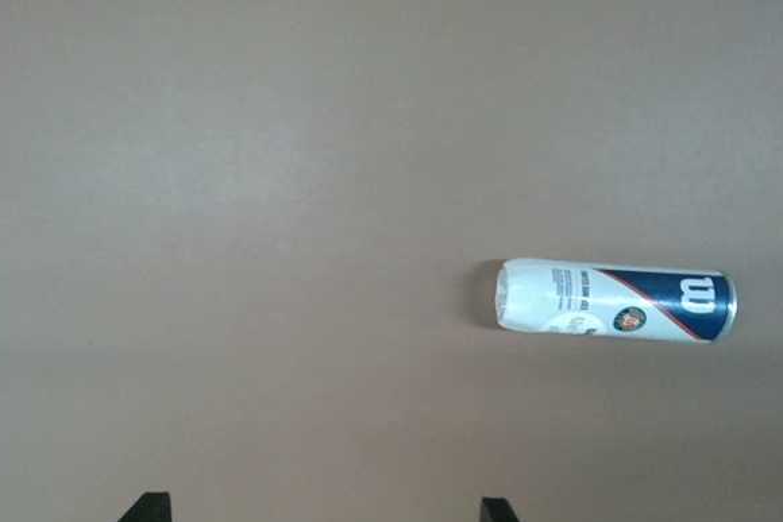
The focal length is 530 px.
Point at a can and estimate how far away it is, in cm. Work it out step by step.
Position in the image: (674, 304)
Edges: (614, 334), (618, 264)
Size in the image = √((618 − 614)² + (334 − 264)²) = 70 px
True size ≈ 6.9 cm
Depth = focal length × true size / size in the image = 530 × 6.9 / 70 = 52.2 cm
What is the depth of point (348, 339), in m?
0.599
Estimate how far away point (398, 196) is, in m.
0.562
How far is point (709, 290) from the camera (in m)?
0.490
